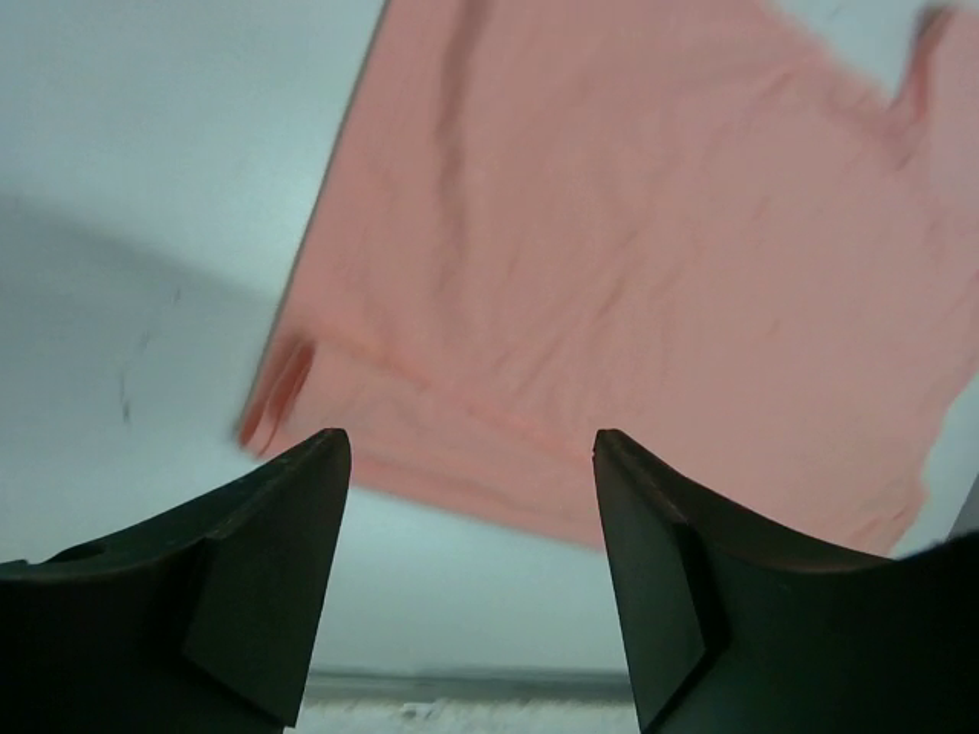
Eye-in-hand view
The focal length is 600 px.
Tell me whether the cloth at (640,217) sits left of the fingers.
Nope
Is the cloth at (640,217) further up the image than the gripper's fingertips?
Yep
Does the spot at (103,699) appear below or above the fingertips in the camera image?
Below
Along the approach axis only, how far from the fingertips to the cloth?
20.4cm
